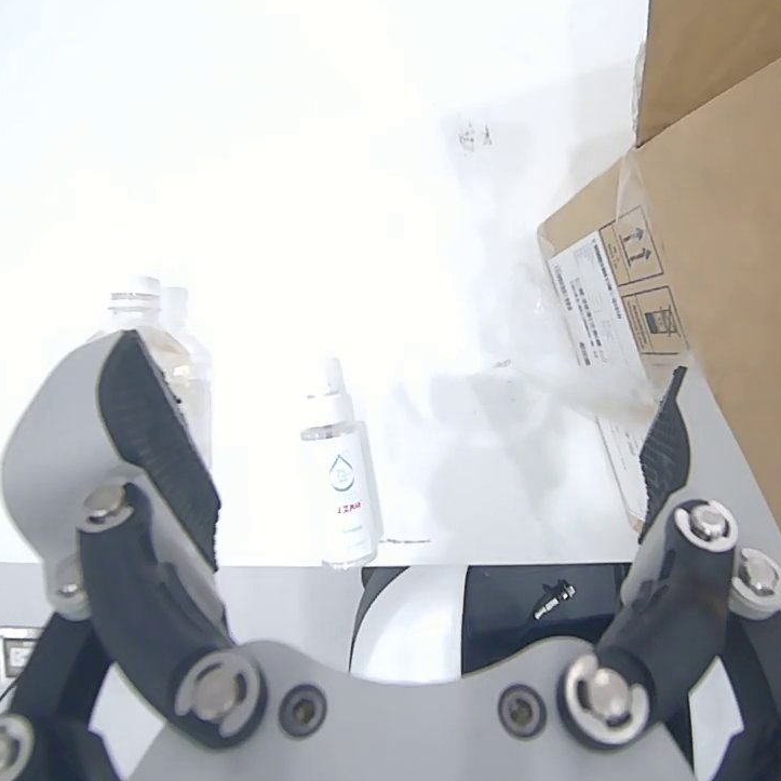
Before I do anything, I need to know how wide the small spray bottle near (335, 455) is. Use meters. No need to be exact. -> It's about 0.04 m across.
